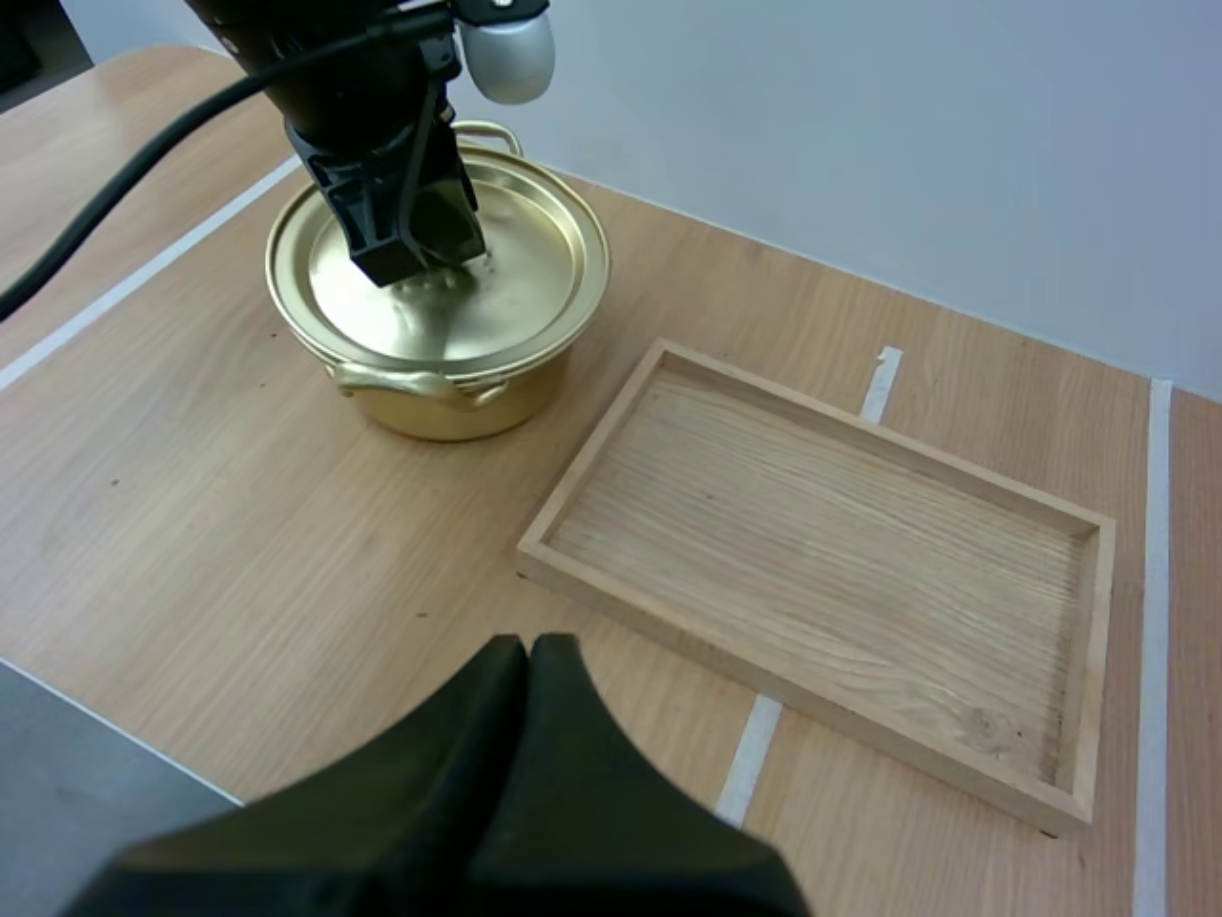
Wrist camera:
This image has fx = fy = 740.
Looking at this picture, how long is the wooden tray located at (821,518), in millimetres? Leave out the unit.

261

